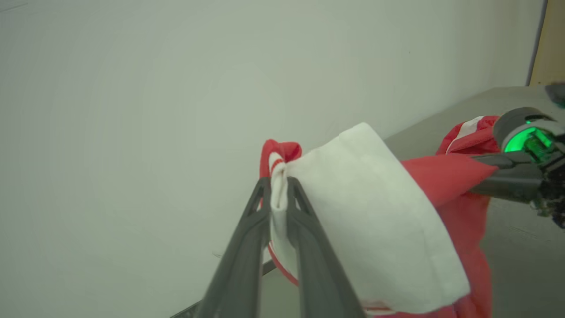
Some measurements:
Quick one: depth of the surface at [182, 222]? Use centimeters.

52.3 cm

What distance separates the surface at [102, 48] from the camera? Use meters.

0.363 m

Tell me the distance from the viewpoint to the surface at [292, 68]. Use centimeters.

55.1 cm

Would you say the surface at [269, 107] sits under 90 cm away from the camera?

yes

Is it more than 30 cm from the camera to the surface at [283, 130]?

yes

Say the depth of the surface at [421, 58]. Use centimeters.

77.5 cm

